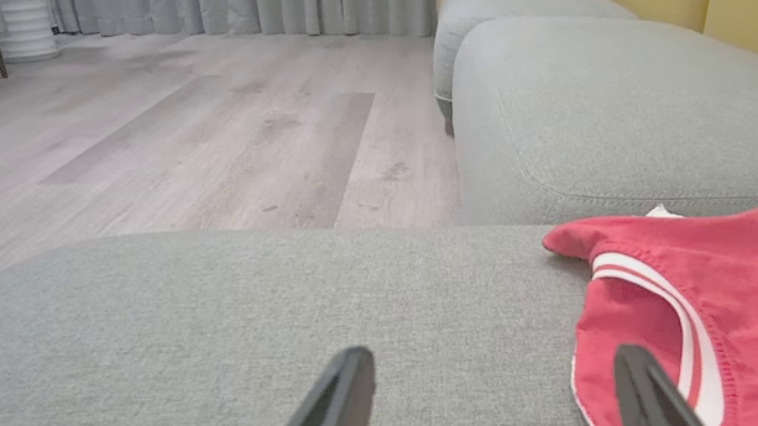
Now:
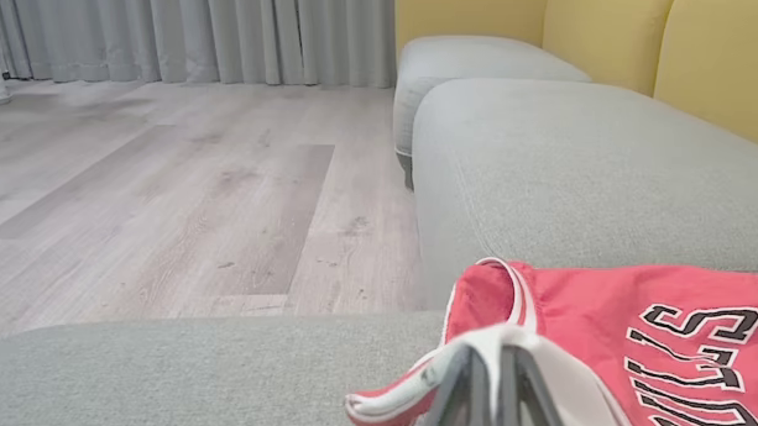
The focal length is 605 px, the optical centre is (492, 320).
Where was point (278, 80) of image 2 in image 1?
[318, 30]
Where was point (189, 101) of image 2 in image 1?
[232, 52]
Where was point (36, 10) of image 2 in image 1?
out of view
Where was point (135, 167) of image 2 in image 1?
[180, 116]
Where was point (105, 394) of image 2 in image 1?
[156, 286]
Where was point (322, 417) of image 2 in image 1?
[362, 306]
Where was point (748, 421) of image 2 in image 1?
moved
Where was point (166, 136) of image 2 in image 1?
[210, 86]
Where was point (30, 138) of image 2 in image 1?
[80, 90]
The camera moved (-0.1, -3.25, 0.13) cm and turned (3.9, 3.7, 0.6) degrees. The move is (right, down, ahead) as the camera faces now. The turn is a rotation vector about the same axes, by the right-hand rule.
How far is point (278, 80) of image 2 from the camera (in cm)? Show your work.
In image 1: (318, 30)
Lens distortion: small
With the camera's turn undone = (318, 30) rotated by (-3.9, -3.7, -0.6) degrees = (278, 76)
Shift in y = 76 - 80 = -4 px, too small to triangulate
Depth ≈ 332.2 cm
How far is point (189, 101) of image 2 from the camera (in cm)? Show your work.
In image 1: (232, 52)
Lens distortion: small
With the camera's turn undone = (232, 52) rotated by (-3.9, -3.7, -0.6) degrees = (190, 96)
Shift in y = 96 - 101 = -5 px, too small to triangulate
Depth ≈ 279.3 cm
